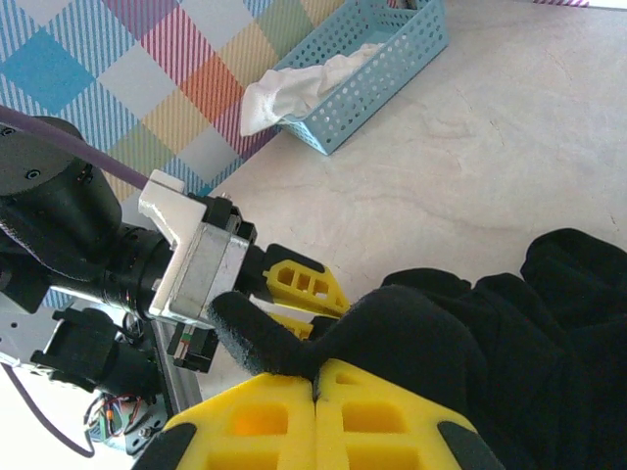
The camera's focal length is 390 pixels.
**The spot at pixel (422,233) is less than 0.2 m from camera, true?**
No

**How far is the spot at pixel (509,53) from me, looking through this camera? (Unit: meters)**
0.527 m.

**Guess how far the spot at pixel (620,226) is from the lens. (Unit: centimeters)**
33.7 cm, roughly.

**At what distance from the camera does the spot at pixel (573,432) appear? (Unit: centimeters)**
23.7 cm, roughly.

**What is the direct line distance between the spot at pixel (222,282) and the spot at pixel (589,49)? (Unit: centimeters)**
The distance is about 54.0 cm.

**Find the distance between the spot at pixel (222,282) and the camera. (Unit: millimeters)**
Approximately 166 mm.

